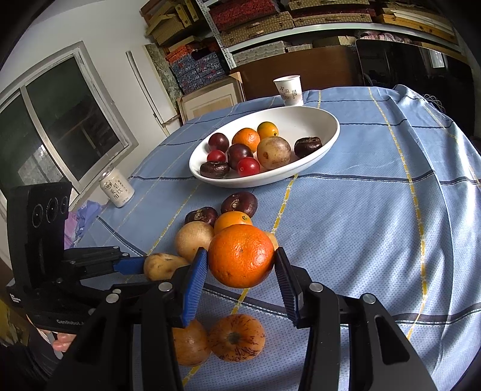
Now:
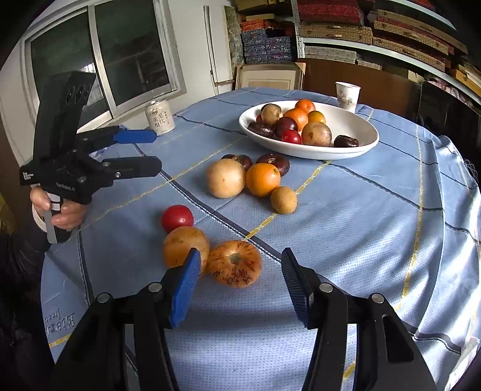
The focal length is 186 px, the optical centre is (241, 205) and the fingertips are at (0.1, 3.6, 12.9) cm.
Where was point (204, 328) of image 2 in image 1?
out of view
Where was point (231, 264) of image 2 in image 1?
[232, 345]
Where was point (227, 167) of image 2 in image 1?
[191, 235]
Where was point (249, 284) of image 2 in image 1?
[258, 353]
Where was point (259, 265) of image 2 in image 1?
[261, 334]
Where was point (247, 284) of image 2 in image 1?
[256, 354]
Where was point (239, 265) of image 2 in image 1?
[239, 344]
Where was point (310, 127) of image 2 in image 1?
[263, 146]
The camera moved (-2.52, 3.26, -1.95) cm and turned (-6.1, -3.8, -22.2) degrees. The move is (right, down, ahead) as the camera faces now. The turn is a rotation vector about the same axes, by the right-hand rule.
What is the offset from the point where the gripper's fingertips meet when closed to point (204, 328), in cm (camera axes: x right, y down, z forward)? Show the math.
In image 1: out of view, so can't triangulate
Depth by eye ≈ 11.0 cm
Right of the camera ≈ -2.7 cm
Down from the camera ≈ 8.9 cm
From the fingertips = (right, down, depth) − fingertips = (-2.7, 8.9, 11.0) − (0.1, 3.6, 12.9) = (-2.8, 5.3, -1.9) cm
Between the fingers? no
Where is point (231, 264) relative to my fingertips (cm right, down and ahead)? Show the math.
In image 1: (232, 345)
Lens distortion: too large to triangulate
Depth by eye ≈ 12.8 cm
Right of the camera = (x − centre x) × depth / focal length = (231 − 241) × 12.8 / 186 = -0.7 cm
Down from the camera = (y − centre y) × depth / focal length = (264 − 205) × 12.8 / 186 = 4.1 cm
From the fingertips = (right, down, depth) − fingertips = (-0.7, 4.1, 12.8) − (0.1, 3.6, 12.9) = (-0.8, 0.5, -0.1) cm
Between the fingers? yes
